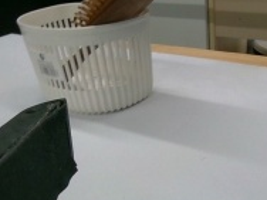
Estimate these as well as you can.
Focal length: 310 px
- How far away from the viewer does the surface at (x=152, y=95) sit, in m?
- about 0.383 m
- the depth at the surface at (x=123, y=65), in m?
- about 0.335 m
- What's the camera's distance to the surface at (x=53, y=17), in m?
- about 0.431 m
